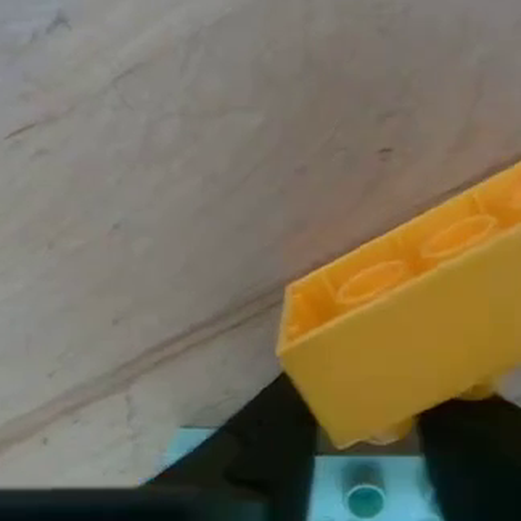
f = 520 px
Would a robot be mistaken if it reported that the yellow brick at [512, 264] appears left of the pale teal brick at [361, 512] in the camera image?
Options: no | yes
yes
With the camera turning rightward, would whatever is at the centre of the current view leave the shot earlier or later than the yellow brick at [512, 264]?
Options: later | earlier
earlier
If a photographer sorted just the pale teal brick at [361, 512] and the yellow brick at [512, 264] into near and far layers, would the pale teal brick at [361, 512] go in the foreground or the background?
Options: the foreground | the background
the background
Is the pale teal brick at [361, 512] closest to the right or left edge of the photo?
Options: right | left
right
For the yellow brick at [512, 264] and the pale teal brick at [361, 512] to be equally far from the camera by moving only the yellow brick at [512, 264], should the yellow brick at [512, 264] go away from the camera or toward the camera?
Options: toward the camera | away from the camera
away from the camera
